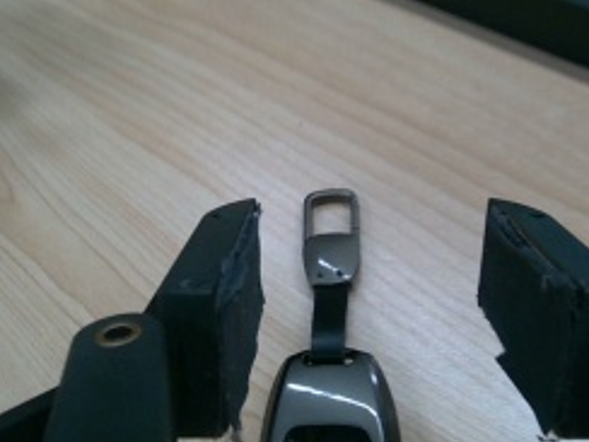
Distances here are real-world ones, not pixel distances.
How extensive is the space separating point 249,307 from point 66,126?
0.678ft

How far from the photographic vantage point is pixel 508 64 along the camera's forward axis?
0.761ft

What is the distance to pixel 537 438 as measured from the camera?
153 millimetres

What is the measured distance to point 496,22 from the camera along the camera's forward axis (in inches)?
9.44

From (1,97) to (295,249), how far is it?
0.611 feet

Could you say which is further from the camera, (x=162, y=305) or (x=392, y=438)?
(x=392, y=438)

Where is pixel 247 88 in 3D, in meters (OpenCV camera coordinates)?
(-0.022, -0.064, 0.252)

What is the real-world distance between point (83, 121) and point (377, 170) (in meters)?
0.145

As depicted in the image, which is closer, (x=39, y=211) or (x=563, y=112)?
(x=563, y=112)

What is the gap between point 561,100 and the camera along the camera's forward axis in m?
0.216

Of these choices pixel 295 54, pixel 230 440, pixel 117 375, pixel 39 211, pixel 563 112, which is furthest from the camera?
pixel 295 54

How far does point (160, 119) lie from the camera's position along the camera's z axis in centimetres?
25.0

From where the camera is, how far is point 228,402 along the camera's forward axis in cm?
7.7

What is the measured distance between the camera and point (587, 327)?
0.226 ft

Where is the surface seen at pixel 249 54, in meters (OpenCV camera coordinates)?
(-0.022, -0.084, 0.264)

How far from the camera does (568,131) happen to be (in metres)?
0.208

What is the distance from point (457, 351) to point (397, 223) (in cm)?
5.3

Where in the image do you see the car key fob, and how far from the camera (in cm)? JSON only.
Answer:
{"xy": [329, 428], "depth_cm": 14.8}
